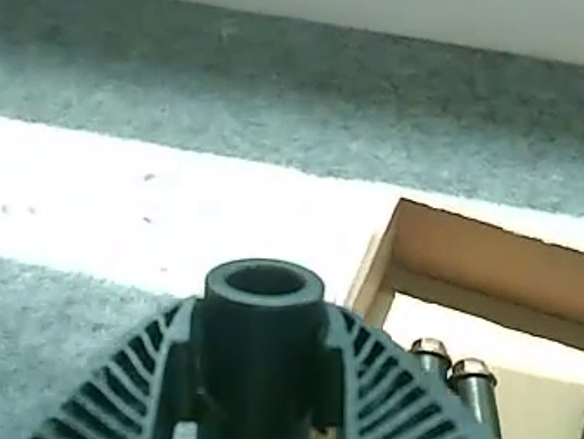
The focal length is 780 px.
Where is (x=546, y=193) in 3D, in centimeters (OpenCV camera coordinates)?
(14.3, -1.5, 43.8)

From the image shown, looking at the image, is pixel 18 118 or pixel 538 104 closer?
pixel 18 118

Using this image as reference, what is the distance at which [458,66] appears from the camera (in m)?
0.512

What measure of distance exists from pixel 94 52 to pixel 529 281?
11.78 inches

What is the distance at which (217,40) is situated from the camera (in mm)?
512

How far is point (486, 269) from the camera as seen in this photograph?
1.222ft

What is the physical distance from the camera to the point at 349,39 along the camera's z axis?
52.4cm

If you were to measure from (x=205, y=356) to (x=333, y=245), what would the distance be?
0.286 meters

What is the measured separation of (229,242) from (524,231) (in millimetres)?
143

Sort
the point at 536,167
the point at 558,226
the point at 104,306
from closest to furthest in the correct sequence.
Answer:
1. the point at 104,306
2. the point at 558,226
3. the point at 536,167

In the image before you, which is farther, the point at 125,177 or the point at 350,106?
the point at 350,106

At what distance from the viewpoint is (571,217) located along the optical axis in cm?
42.6

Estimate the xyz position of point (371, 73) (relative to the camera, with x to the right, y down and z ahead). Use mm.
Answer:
(52, -94, 500)

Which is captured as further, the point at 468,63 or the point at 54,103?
the point at 468,63

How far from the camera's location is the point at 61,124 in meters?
0.446

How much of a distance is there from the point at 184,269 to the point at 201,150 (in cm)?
8.5

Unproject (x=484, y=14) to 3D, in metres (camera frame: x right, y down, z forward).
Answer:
(0.128, -0.136, 0.512)

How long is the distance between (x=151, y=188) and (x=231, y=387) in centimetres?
31.4

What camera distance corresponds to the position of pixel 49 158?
16.78 inches

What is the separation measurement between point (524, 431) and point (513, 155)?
0.178 m

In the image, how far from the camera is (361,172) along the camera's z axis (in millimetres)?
437

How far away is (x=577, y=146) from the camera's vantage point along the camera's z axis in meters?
0.467

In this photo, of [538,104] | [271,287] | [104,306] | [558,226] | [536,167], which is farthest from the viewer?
[538,104]
